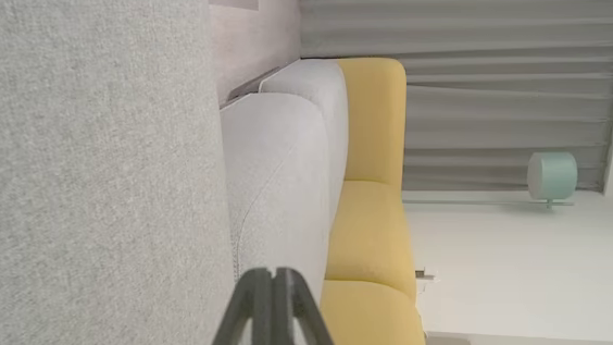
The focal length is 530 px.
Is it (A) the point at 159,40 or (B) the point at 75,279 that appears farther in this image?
(A) the point at 159,40

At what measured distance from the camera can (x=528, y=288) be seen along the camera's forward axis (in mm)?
2376

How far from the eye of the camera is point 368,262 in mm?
1872

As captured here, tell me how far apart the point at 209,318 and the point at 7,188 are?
218 millimetres

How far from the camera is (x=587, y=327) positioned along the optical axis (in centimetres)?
205.9

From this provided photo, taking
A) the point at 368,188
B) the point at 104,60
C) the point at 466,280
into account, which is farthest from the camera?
the point at 368,188

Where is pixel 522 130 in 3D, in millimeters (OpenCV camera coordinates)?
(1453, -277, 3760)

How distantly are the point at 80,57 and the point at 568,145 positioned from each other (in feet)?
13.102

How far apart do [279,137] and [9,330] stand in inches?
36.53

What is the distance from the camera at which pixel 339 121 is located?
222.1 cm

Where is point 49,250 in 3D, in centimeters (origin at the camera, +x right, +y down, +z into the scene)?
(-9.4, 2.8, 18.6)

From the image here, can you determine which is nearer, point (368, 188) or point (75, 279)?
point (75, 279)

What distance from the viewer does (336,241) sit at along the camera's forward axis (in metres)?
2.053

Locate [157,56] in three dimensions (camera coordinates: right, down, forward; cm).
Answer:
(-8.2, -6.3, 29.6)

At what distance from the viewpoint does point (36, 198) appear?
0.181m

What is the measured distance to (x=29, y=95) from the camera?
0.596 ft

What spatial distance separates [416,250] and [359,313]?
1315 millimetres

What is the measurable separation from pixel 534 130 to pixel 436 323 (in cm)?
213.8

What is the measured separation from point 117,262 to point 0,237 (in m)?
0.075

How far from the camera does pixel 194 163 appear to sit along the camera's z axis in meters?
0.346

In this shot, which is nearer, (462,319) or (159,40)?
(159,40)

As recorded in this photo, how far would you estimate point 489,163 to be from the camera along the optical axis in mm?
3839

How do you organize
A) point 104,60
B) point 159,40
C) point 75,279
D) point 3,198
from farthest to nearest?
1. point 159,40
2. point 104,60
3. point 75,279
4. point 3,198
